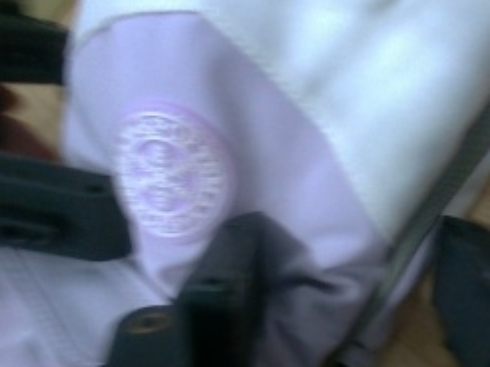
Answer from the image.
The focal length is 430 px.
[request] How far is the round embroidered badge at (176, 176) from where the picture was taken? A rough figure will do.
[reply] 9 cm
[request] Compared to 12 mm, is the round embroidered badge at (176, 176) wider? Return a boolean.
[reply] true
